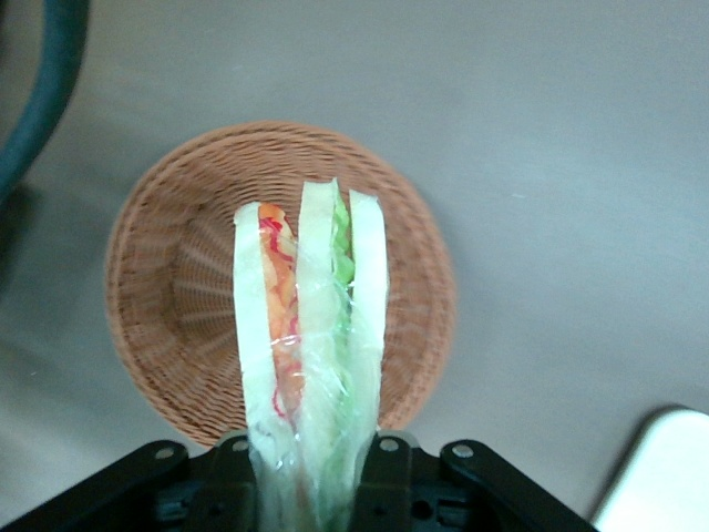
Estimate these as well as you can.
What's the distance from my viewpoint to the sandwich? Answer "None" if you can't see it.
Roughly 12.8 cm
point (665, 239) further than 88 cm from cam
No
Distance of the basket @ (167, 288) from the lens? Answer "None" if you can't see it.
Roughly 39.7 cm
